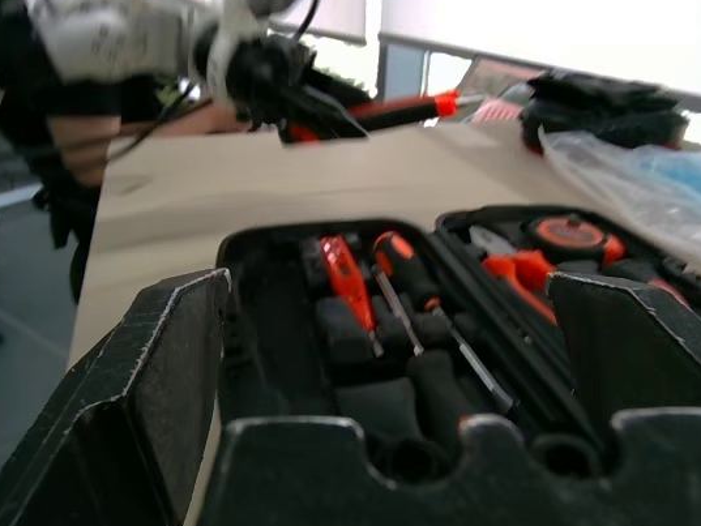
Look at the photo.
Checking: how far is the spot at pixel <208, 304> from my camera right now? Tell me briefly.
0.089 metres.
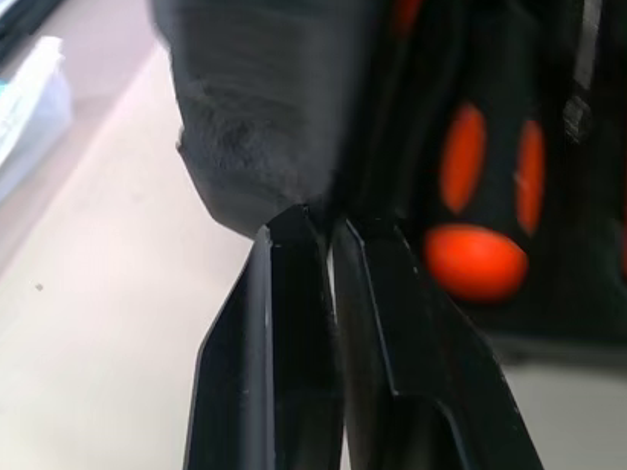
Checking: how far is the spot at pixel <437, 215> from my camera right now? Tell me briefly.
0.114 metres.
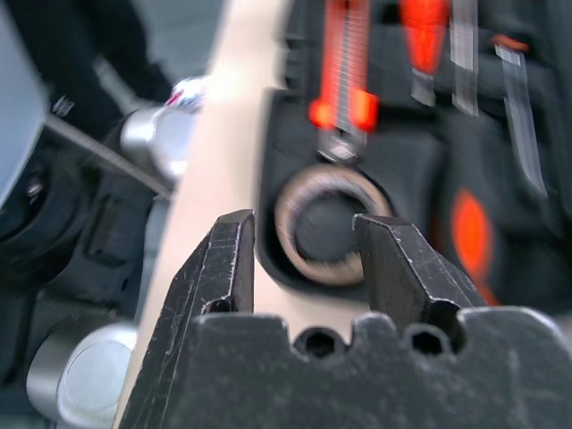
Checking: how far is the spot at pixel <472, 315> from my camera right now? Tell me briefly.
0.059 metres.
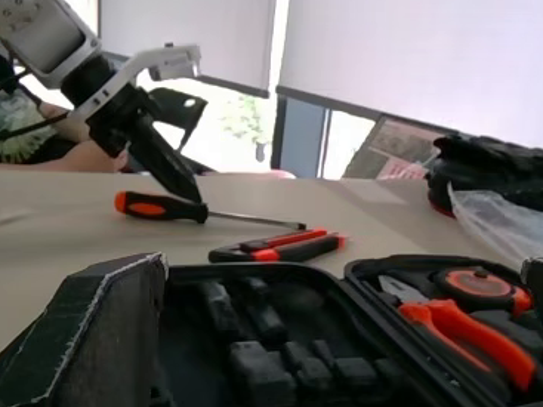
Checking: how far is the spot at pixel <62, 299> from my camera right now? Tell me briefly.
0.074 metres.
